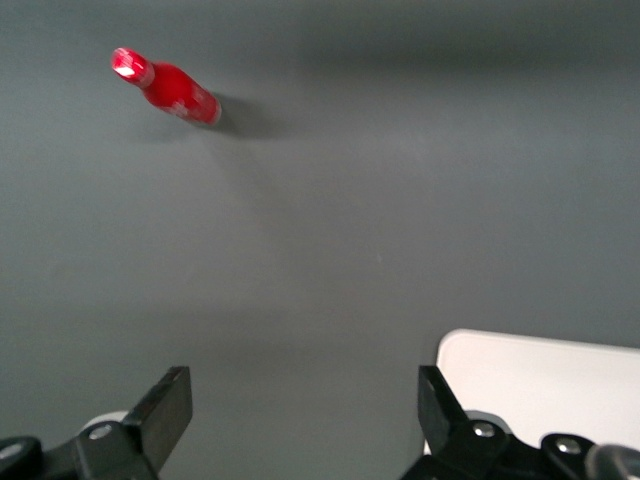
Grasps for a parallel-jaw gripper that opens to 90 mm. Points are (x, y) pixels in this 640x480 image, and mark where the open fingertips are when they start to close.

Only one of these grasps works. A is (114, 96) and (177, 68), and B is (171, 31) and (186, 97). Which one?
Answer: A

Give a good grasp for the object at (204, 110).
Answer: [[134, 96], [159, 57]]

